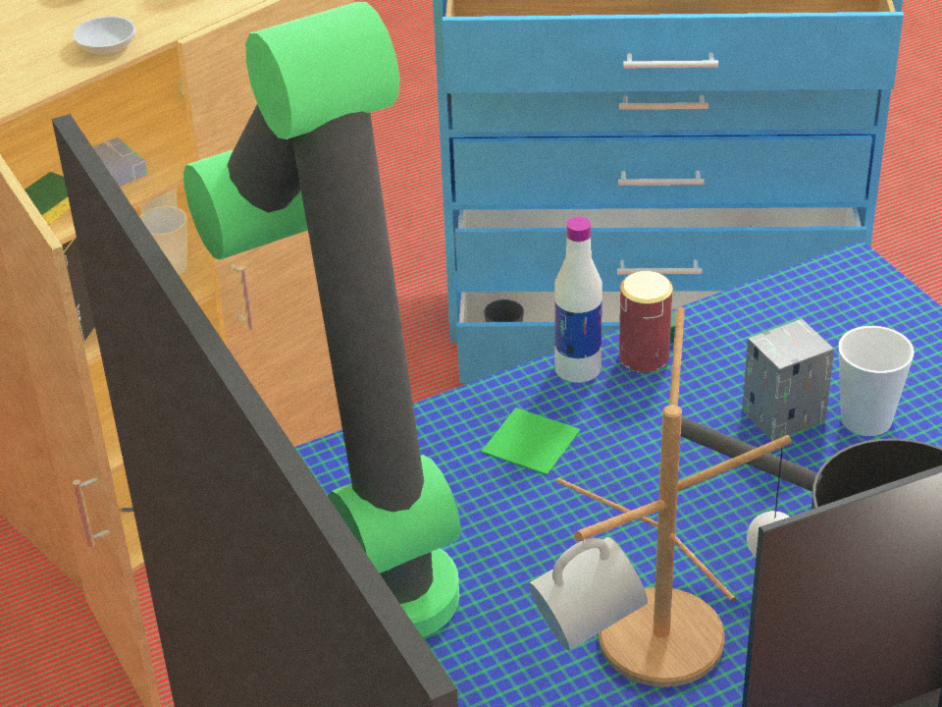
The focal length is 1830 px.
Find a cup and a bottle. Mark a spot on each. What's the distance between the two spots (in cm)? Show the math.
Cup: at (872, 377), depth ≈ 220.3 cm
Bottle: at (578, 307), depth ≈ 229.8 cm
Difference across the image ≈ 35.9 cm
Depth difference = 229.8 − 220.3 = 9.5 cm
Straight-line distance = √(difference across the image² + depth difference²) = √(35.9² + 9.5²) = 37.1 cm
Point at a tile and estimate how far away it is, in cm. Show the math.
Location: (531, 441)
Edges: (498, 430), (563, 452)
Size in the image = √((563 − 498)² + (452 − 430)²) = 69 px
Real size ≈ 8.9 cm
Distance from the camera = focal length × real size ÷ size in the image = 1830 × 8.9 ÷ 69 = 236.0 cm
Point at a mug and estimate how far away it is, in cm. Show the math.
Location: (588, 591)
Edges: (542, 615), (629, 563)
Size in the image = √((629 − 542)² + (615 − 563)²) = 101 px
Real size ≈ 10.5 cm
Distance from the camera = focal length × real size ÷ size in the image = 1830 × 10.5 ÷ 101 = 190.2 cm
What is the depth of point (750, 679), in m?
1.695
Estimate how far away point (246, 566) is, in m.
1.720
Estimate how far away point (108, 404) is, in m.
3.128
